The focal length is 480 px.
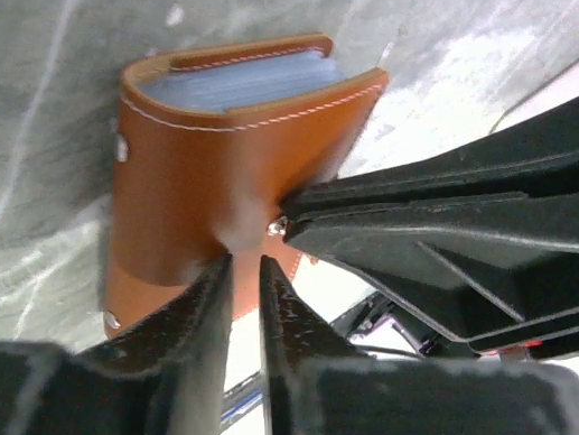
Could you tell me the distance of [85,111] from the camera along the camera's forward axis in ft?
0.345

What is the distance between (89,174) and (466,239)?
0.325ft

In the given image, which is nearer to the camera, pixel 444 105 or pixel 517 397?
pixel 517 397

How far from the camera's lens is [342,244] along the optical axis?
0.468ft

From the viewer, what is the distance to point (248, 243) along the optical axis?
0.143m

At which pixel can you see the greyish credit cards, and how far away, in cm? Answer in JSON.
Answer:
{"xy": [239, 79], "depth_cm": 11.9}

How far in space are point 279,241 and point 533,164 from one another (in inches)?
3.01

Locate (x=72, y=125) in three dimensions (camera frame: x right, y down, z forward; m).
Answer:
(-0.049, -0.021, 0.105)

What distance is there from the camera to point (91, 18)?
0.091 m

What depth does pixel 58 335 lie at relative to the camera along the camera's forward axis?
0.162 m

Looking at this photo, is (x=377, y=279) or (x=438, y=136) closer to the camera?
(x=377, y=279)

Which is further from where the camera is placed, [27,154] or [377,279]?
[377,279]

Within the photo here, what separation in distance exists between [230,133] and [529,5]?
21.9 cm

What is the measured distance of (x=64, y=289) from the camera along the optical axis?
0.146 metres

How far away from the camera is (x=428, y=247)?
135mm

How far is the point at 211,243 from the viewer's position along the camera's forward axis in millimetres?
132

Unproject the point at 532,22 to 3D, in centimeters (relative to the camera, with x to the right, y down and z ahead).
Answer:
(13.6, -10.9, 27.5)

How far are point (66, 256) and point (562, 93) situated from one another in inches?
16.13
